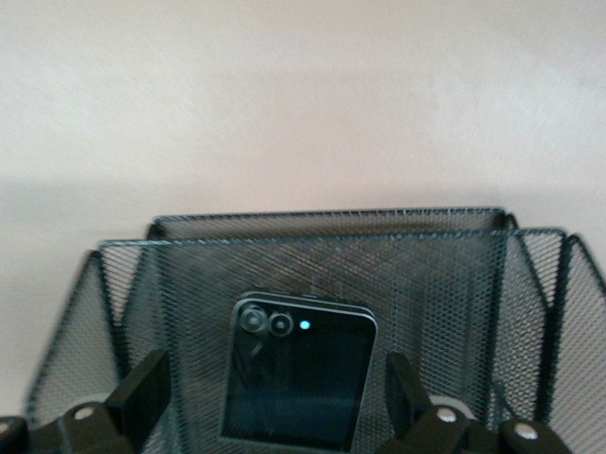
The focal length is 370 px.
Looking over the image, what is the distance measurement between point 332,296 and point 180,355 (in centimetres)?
12.1

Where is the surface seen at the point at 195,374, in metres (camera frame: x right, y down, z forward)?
(-0.082, 0.109, 0.273)

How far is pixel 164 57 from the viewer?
0.228 metres

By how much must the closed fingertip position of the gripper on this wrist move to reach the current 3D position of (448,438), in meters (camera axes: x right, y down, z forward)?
(0.048, -0.005, -0.069)

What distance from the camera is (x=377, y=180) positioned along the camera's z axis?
0.247 metres

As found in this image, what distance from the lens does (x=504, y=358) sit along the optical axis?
10.04 inches

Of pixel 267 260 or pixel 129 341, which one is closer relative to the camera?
pixel 129 341

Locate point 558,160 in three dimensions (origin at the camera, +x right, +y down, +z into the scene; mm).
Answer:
(171, -46, 246)

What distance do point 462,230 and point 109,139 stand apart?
244 millimetres

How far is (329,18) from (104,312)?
0.215m

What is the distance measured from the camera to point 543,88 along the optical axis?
23.6cm

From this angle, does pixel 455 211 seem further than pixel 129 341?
Yes

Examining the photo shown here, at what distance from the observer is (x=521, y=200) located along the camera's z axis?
251 millimetres

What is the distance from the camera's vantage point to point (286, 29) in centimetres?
22.6

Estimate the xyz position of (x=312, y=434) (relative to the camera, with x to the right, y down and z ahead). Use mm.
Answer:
(4, 108, 191)

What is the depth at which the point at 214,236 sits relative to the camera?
0.819ft

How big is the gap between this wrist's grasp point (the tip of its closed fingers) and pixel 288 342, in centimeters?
1.7

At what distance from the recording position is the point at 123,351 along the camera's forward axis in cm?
20.8

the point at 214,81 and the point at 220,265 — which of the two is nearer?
the point at 214,81

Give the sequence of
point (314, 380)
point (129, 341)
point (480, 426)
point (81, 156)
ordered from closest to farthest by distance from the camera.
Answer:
point (480, 426)
point (314, 380)
point (129, 341)
point (81, 156)

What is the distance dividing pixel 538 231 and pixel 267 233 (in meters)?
0.160

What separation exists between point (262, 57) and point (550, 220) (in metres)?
0.225

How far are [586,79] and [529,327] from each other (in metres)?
0.164

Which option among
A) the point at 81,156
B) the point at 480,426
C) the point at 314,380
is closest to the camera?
the point at 480,426

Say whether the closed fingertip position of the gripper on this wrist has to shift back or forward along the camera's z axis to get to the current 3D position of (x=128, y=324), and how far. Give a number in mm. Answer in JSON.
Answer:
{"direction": "forward", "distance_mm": 50}

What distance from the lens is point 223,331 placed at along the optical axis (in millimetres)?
266

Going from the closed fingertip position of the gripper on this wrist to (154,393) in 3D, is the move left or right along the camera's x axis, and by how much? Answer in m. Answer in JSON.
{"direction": "left", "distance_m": 0.045}
